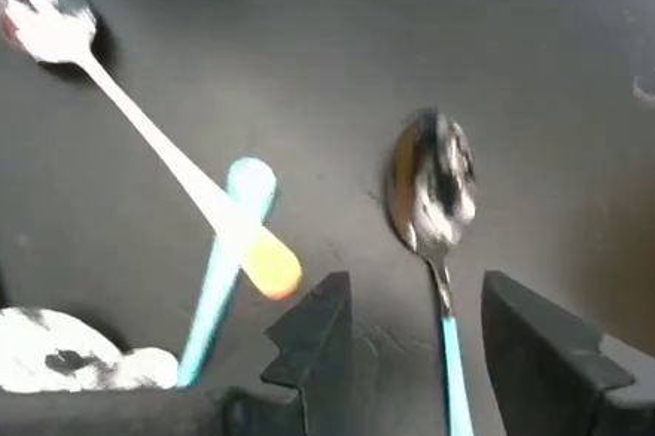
Q1. What 3D move, in the hand's own frame, puts the fingertips on the silver-bowled spoon at column 430, row 194? In centimetres, please. A rough figure will do. Format: JSON Count left and down and forward as positive.
A1. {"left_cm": -1, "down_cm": 0, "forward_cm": 8}

